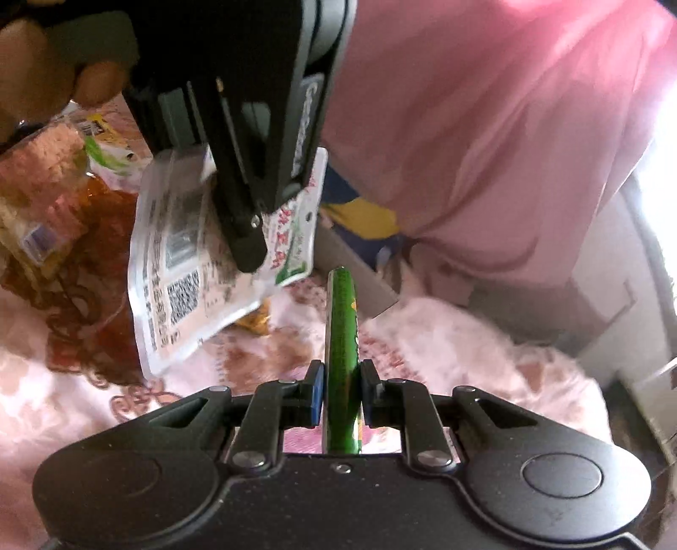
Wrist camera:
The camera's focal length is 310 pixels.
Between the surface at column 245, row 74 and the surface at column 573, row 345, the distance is ninety-three centimetres.
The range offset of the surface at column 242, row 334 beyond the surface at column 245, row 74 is thirteen centimetres.
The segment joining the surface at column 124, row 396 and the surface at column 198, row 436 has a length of eight centimetres.
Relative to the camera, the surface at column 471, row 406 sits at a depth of eight centimetres.
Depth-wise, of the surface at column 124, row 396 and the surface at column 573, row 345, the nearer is the surface at column 124, row 396.
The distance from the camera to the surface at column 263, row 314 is twenty centimetres.
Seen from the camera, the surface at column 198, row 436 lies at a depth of six centimetres.
